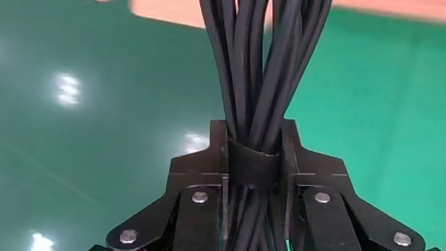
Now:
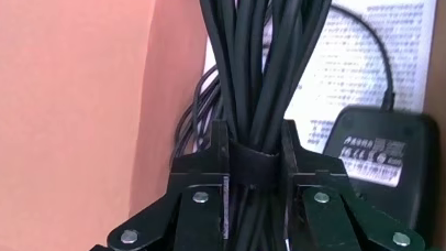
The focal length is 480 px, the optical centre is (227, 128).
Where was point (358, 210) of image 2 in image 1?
on the gripper
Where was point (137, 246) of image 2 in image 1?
on the gripper
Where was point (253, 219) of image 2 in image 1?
moved
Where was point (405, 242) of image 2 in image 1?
on the gripper
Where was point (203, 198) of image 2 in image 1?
on the gripper
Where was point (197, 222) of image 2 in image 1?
on the gripper
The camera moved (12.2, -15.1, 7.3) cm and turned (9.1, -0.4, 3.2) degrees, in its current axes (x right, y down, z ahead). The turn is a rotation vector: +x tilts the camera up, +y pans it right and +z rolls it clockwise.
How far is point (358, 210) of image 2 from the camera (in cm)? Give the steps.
Same point in image 1: it moves with the camera, so can't triangulate
Estimated depth ≈ 12.0 cm
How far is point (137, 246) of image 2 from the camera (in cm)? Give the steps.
Same point in image 1: it moves with the camera, so can't triangulate
Estimated depth ≈ 10.5 cm
